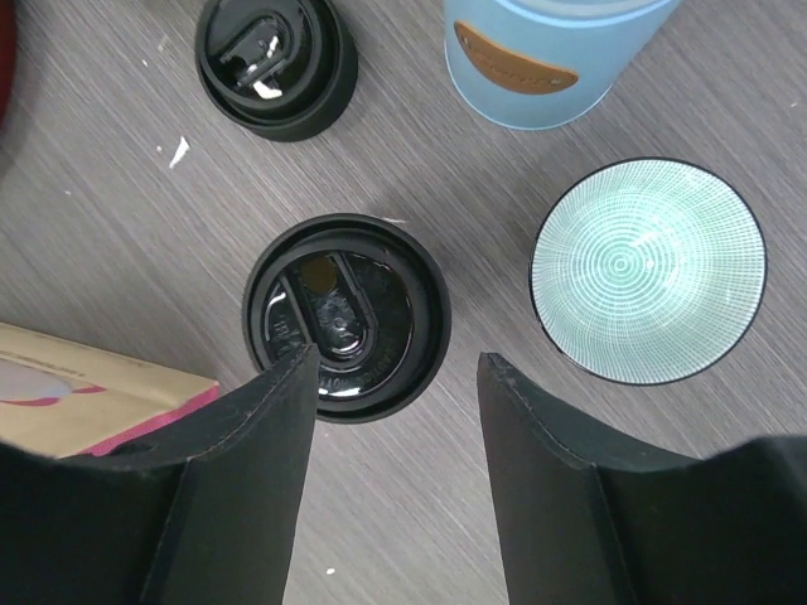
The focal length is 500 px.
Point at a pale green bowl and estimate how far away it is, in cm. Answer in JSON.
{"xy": [651, 267], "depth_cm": 27.9}
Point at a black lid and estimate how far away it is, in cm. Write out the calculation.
Pixel: (346, 284)
Opposite edges: (268, 249), (430, 380)
Span in the image = √((430 − 268)² + (380 − 249)²) = 208 px
Actual span ≈ 8.7 cm
Distance = focal length × actual span ÷ span in the image = 500 × 8.7 ÷ 208 = 20.9 cm
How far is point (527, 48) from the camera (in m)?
0.191
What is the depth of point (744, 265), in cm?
24.2
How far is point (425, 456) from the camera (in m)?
0.321
